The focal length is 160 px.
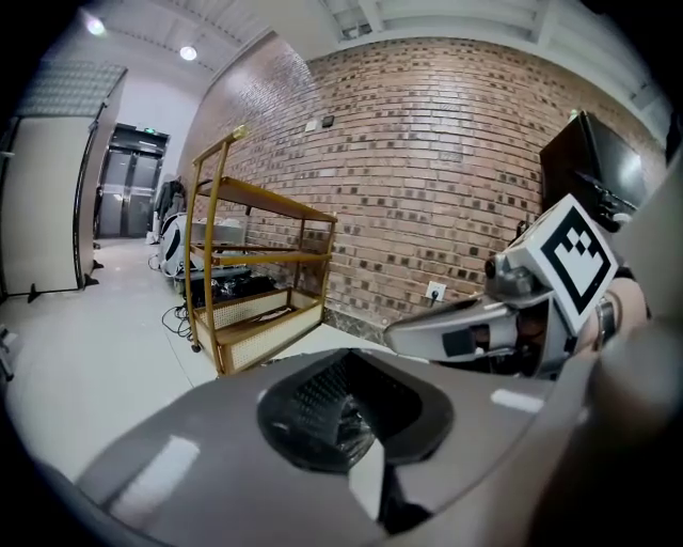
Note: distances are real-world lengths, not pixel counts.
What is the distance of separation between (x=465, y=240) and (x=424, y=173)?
407mm

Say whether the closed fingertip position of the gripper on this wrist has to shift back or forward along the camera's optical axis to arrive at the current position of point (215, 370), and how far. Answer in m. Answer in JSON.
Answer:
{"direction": "forward", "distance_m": 0.362}

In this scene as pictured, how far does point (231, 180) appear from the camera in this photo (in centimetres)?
33.4

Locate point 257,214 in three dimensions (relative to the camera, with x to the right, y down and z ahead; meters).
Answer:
(-0.767, -0.498, 1.269)

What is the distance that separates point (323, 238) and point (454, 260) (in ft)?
2.470

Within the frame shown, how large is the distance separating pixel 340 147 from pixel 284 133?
663 millimetres

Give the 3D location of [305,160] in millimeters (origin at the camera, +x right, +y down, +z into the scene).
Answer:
(-288, -800, 1021)

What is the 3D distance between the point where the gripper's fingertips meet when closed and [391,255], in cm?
78.6

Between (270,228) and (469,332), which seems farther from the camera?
(270,228)

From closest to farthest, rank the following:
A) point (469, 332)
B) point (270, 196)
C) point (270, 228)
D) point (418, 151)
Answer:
1. point (469, 332)
2. point (270, 196)
3. point (418, 151)
4. point (270, 228)

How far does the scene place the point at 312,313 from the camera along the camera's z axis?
2.878ft

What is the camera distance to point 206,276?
0.358m

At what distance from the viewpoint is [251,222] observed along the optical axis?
131.1 cm

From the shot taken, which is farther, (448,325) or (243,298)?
(243,298)

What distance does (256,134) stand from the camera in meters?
1.255

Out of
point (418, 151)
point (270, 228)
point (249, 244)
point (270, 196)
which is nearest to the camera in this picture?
point (270, 196)

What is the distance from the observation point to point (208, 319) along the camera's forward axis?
0.379 meters

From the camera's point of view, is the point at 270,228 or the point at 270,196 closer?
the point at 270,196

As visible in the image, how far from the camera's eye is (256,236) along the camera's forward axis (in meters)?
1.293

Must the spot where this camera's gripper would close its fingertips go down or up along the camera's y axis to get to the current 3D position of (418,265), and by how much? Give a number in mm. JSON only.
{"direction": "up", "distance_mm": 82}

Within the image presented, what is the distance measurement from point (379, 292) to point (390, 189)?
572 millimetres

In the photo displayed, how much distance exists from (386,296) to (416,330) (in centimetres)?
79.2

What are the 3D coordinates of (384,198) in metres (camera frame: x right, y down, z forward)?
(0.215, -0.401, 0.829)

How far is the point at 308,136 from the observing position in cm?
99.3

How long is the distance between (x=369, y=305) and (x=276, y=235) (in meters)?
0.864

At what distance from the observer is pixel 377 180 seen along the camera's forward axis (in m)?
0.833

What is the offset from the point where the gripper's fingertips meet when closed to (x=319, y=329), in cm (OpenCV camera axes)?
(-16.8, 30.9, 85.0)
